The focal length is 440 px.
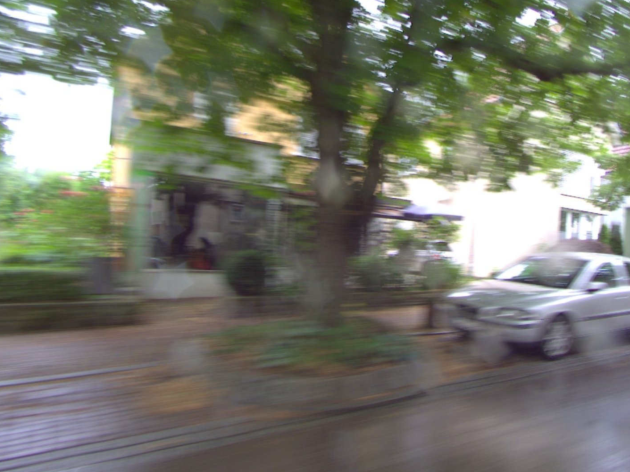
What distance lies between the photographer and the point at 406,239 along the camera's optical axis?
33.4ft

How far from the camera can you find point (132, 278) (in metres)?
9.66

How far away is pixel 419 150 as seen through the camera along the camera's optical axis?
31.8ft

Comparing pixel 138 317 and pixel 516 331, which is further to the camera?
pixel 138 317

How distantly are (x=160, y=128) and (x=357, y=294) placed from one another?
548 cm

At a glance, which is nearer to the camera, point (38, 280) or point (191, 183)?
point (38, 280)

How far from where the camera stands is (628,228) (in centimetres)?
2310

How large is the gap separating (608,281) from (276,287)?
5872mm

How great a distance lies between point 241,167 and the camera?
28.5 feet

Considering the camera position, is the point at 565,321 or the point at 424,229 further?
the point at 424,229

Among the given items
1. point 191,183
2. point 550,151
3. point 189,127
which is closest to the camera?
point 189,127

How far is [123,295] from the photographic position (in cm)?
781

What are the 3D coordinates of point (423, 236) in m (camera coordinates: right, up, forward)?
(2.68, -0.01, 10.69)

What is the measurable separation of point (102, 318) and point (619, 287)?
8125 millimetres

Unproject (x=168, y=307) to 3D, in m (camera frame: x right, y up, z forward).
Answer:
(-2.77, -1.32, 8.60)

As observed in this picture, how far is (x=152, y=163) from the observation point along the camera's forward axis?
9812 mm

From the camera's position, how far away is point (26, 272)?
7093 millimetres

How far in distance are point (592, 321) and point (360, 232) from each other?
3.76 meters

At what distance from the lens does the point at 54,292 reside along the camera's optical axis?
7206 millimetres

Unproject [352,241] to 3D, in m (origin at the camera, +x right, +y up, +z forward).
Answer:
(0.48, -0.06, 5.60)

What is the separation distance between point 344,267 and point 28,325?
488 centimetres

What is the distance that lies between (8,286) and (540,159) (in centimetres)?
1004

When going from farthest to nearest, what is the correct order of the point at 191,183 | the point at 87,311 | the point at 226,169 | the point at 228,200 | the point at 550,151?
the point at 228,200, the point at 191,183, the point at 226,169, the point at 550,151, the point at 87,311
